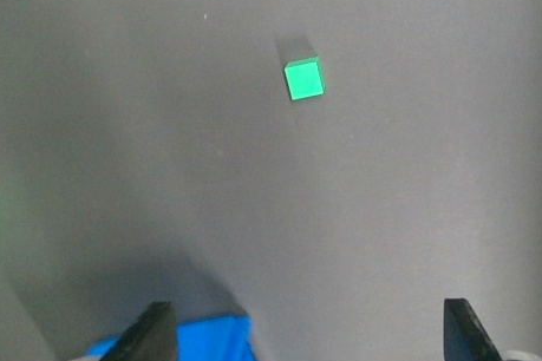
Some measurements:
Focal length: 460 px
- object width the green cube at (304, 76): 3.9 centimeters
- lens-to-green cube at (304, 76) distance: 49.7 centimeters
